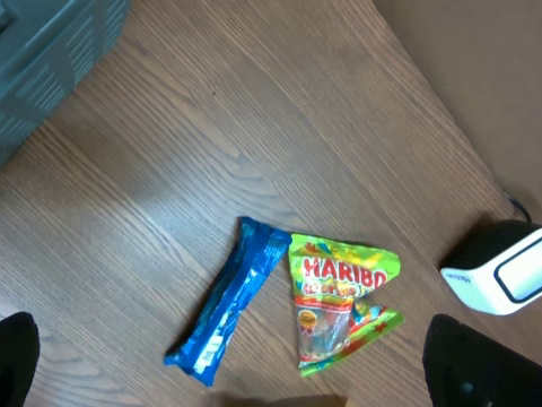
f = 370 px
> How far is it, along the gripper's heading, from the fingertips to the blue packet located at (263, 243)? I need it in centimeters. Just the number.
26.1
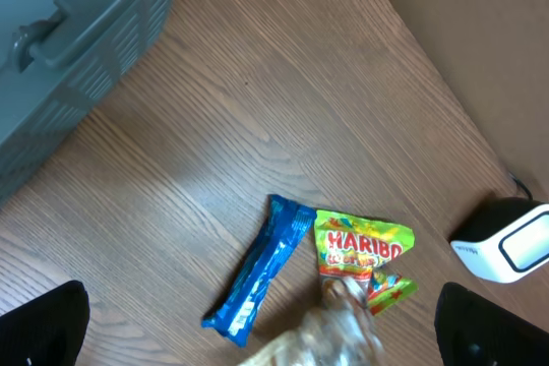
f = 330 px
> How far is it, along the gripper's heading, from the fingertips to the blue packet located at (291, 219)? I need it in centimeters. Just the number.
26.2
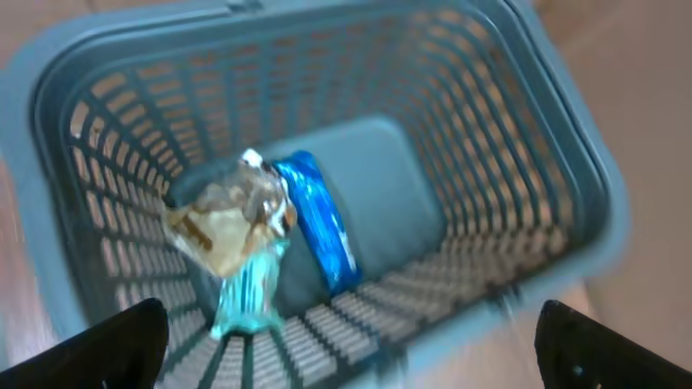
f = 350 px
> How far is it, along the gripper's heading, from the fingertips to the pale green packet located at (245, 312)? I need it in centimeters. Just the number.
23.8
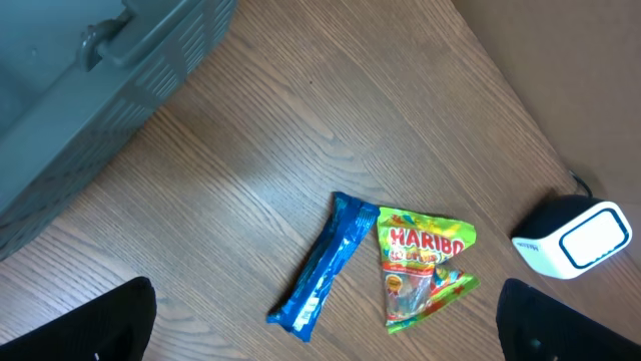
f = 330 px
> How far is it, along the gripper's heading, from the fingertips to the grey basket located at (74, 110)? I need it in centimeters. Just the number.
9.0
